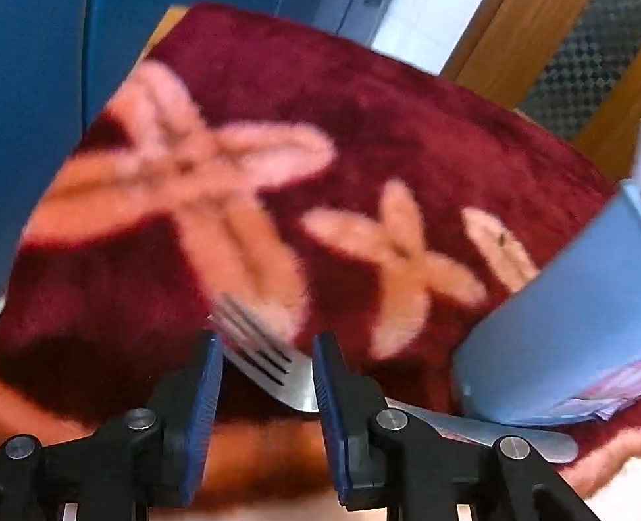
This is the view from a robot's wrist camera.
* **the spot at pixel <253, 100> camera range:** 223 mm
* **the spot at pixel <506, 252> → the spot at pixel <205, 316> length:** 189 mm
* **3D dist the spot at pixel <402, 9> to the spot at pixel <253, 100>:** 1412 mm
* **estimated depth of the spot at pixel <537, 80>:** 1167 mm
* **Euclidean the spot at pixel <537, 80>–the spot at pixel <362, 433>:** 1474 mm
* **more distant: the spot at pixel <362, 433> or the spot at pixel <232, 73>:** the spot at pixel <232, 73>
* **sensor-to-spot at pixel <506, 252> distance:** 240 mm
